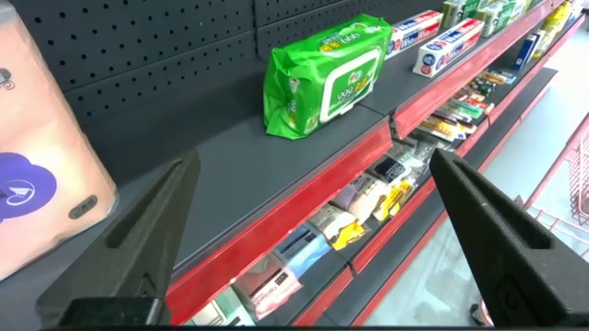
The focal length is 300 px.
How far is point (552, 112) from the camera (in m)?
1.98
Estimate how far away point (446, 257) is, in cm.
127.5
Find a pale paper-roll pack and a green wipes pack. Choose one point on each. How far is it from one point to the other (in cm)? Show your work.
Pale paper-roll pack: pixel (37, 165), depth ≈ 24.4 cm
Green wipes pack: pixel (322, 74), depth ≈ 34.7 cm
Gap in the image plane ≈ 26.4 cm
Depth gap = 34.7 − 24.4 = 10.3 cm
Total distance = √(gap in the image plane² + depth gap²) = √(26.4² + 10.3²) = 28.3 cm
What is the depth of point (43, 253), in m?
0.28
